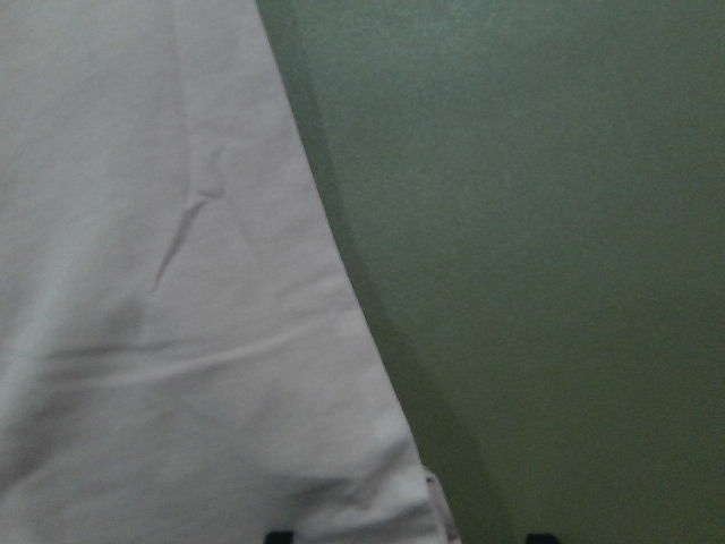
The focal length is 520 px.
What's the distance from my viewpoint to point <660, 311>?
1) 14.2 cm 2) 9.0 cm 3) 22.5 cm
1
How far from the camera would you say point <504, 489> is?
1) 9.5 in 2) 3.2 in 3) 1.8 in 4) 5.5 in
4
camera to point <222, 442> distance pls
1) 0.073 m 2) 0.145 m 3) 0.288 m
2
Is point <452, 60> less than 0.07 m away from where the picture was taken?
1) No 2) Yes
1
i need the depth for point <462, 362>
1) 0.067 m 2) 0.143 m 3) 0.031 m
2
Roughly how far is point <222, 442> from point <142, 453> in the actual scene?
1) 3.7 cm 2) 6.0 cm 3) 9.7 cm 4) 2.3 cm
4
